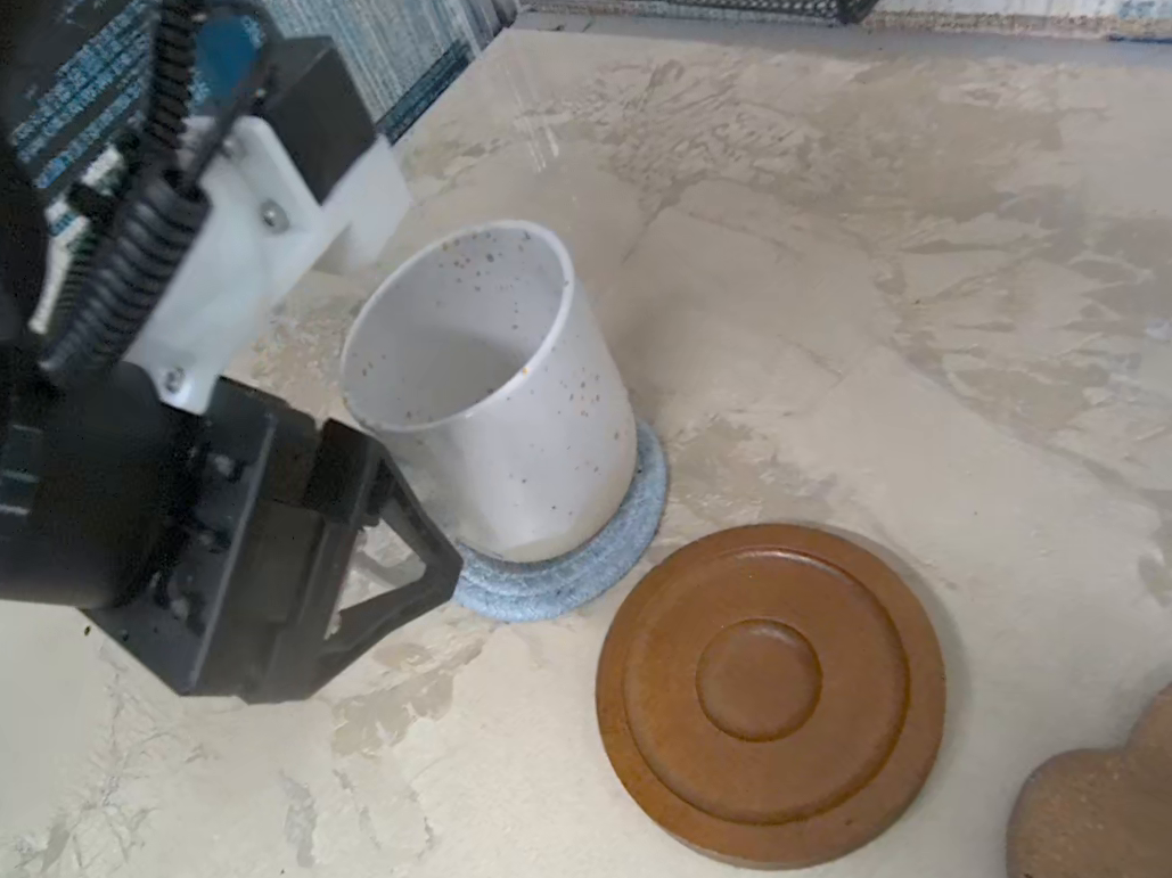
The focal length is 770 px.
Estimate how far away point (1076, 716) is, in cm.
22.0
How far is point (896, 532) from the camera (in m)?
0.268
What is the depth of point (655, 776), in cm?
25.0
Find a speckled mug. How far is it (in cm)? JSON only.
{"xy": [496, 400], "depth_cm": 23.3}
